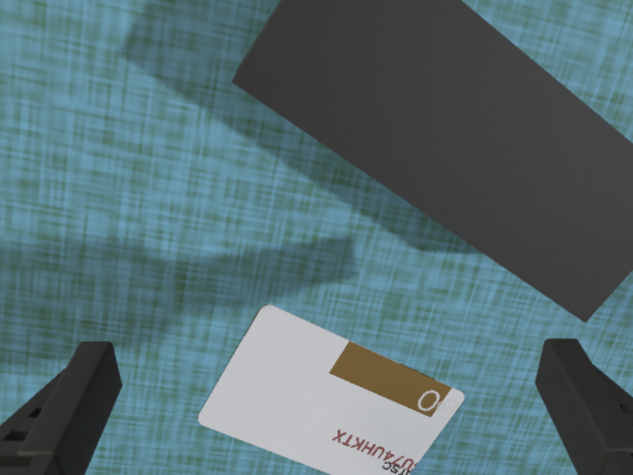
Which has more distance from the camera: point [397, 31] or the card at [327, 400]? The card at [327, 400] lies farther out.
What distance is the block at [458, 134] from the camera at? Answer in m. It's roughly 0.130 metres from the lens.
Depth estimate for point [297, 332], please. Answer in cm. It's 19.8 centimetres away.
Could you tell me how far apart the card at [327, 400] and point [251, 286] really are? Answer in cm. About 5.3 centimetres apart.
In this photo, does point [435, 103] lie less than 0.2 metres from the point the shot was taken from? Yes
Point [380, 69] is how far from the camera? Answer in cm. Somewhere near 12.4 centimetres.
